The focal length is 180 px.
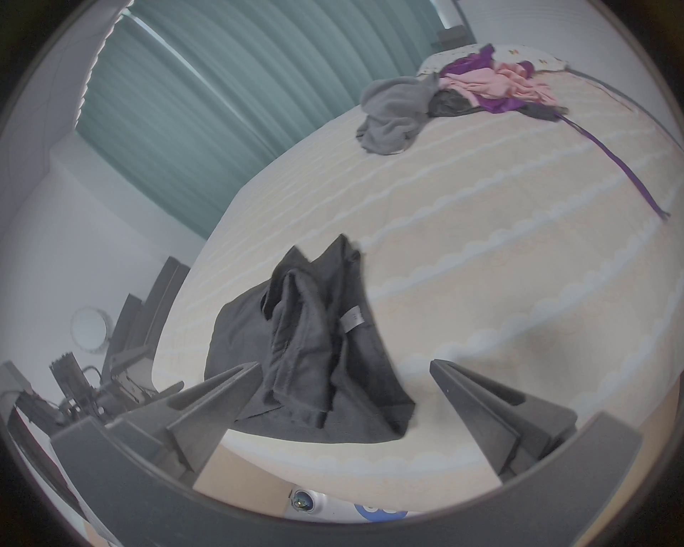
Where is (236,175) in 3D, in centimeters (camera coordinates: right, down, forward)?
(-104.4, -96.9, 154.5)

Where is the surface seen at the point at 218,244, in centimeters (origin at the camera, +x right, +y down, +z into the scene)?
(-51.5, -12.3, 68.5)

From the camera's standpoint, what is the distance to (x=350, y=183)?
0.33m

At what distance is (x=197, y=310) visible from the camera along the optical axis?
1.515 feet

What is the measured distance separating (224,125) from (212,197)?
0.85 metres

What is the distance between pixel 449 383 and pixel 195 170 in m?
2.33

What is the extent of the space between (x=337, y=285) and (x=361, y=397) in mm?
111

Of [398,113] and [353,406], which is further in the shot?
[398,113]

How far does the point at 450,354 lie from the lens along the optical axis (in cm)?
12.1

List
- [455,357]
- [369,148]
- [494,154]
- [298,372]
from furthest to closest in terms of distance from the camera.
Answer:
[369,148] > [494,154] > [298,372] > [455,357]

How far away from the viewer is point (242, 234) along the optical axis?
0.54 metres

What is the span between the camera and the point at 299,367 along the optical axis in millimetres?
141

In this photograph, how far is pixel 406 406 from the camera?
0.11 meters

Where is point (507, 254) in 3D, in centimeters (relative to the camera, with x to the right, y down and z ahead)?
(14.6, -1.7, 12.8)

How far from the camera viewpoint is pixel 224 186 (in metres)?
1.62

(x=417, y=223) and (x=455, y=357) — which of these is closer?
(x=455, y=357)

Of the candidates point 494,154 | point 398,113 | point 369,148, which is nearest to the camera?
point 494,154

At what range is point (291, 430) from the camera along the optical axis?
0.458 feet

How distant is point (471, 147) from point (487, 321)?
26.2 centimetres

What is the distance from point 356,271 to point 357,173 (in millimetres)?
239

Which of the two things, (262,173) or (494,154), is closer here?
(494,154)

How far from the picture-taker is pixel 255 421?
0.16 meters

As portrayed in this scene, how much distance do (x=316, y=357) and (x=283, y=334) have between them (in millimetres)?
34
